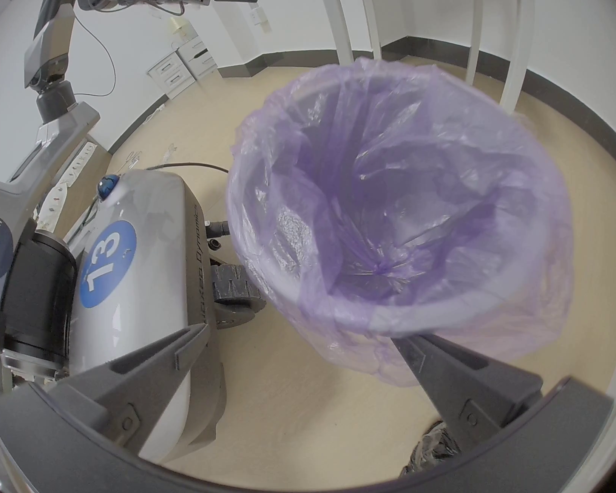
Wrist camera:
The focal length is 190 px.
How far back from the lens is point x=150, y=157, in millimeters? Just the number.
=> 880
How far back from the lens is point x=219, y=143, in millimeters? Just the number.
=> 647
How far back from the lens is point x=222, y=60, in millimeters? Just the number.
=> 936
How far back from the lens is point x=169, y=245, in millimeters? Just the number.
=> 158
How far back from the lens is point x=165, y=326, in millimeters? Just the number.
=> 124
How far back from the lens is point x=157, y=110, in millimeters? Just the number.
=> 1519
